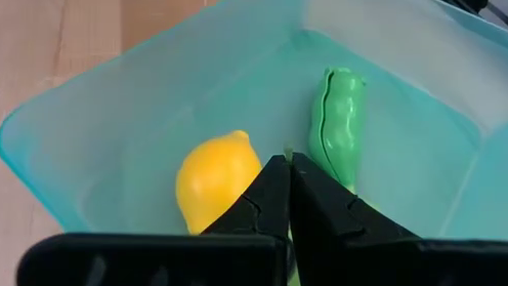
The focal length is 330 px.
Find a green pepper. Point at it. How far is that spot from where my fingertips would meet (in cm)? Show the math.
Where the fingertips would meet: pixel (282, 170), depth: about 11.0 cm
Green pepper: pixel (338, 104), depth: about 21.2 cm
Forward = object depth - fingertip depth = 21.2 - 11.0 = 10.2 cm
Right of the fingertips: about 4.5 cm
Down from the fingertips: about -2.4 cm
Distance = sqrt(forward^2 + right^2 + down^2) = sqrt(10.2^2 + 4.5^2 + (-2.4)^2) = 11.4 cm
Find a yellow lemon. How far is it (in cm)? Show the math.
Location: (220, 168)
Opposite edges: (180, 209), (249, 139)
Size in pixels = sqrt((249 - 180)^2 + (209 - 139)^2) = 98 px
Physical size: about 4.9 cm
Distance from the camera = focal length * physical size / size in pixels = 330 * 4.9 / 98 = 16.5 cm
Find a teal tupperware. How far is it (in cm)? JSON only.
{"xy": [468, 86], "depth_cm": 24.3}
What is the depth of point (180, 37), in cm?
18.6
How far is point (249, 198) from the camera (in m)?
0.073
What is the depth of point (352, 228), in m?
0.061
